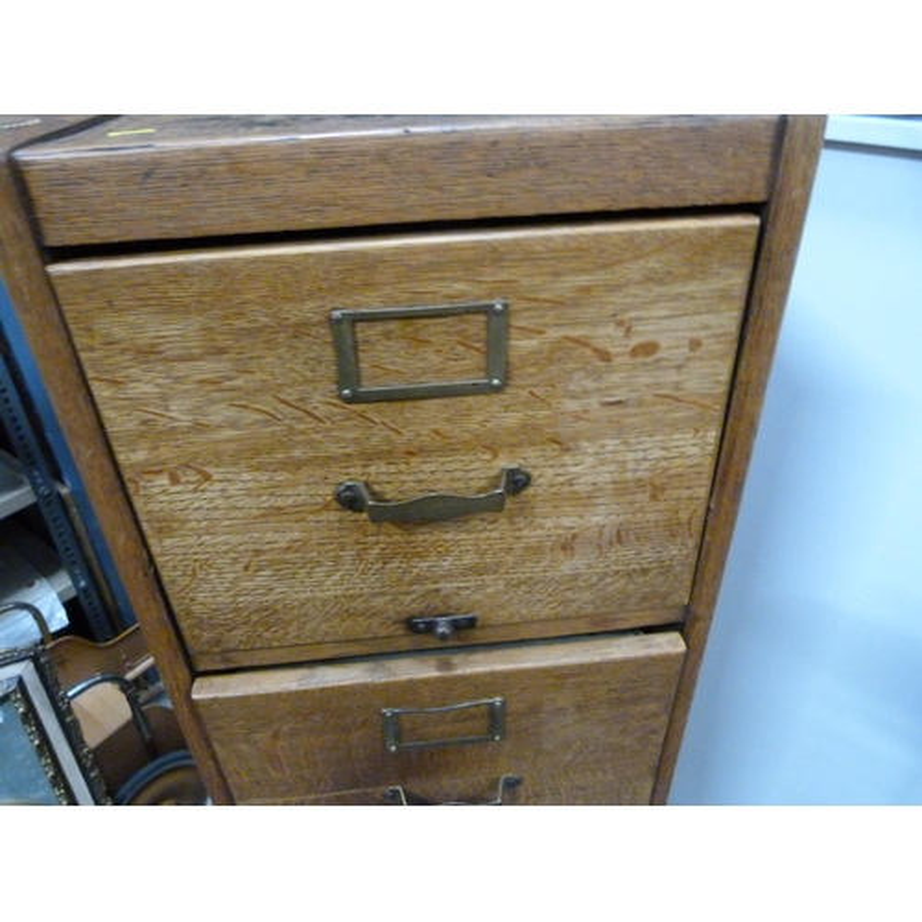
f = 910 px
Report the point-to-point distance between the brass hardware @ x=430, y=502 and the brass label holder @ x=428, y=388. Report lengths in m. approx. 0.070 m
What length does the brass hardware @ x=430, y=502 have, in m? approx. 0.105 m
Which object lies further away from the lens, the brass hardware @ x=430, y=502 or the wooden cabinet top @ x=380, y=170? the brass hardware
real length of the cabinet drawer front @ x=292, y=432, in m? approx. 0.335 m
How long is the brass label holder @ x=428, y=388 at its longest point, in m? approx. 0.089 m
